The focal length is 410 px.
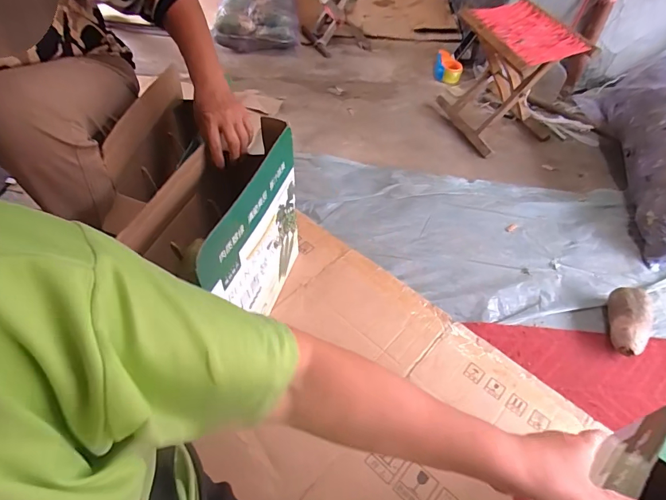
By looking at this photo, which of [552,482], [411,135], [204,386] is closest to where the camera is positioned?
[204,386]

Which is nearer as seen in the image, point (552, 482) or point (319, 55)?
point (552, 482)

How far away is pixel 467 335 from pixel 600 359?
0.28m

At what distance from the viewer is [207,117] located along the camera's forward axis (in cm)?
71.3

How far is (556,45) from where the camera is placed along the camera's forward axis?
3.640 feet

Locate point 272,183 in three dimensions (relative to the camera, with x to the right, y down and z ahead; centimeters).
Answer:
(-10.8, -11.9, 72.4)

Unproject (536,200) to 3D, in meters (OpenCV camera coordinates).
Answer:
(0.588, -0.144, 1.166)

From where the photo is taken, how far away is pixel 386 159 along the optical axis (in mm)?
1338

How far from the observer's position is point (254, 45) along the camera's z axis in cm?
175.8

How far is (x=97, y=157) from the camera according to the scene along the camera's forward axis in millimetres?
674

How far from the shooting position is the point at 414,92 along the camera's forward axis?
155.6 cm

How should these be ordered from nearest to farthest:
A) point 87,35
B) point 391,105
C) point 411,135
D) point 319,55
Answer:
point 87,35 → point 411,135 → point 391,105 → point 319,55

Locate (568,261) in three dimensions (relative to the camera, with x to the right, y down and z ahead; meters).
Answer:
(0.595, 0.030, 1.014)

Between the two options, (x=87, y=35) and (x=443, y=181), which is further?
(x=443, y=181)

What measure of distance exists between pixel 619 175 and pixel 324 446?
116.5 centimetres

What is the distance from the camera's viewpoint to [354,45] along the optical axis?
1.85 metres

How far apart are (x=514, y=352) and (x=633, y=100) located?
90.6 centimetres

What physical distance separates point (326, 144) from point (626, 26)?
1.19 metres

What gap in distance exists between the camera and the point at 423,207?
1130 mm

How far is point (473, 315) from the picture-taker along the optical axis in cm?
90.2

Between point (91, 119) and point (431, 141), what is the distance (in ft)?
3.22

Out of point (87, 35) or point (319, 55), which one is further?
point (319, 55)

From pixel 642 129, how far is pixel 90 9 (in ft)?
4.48
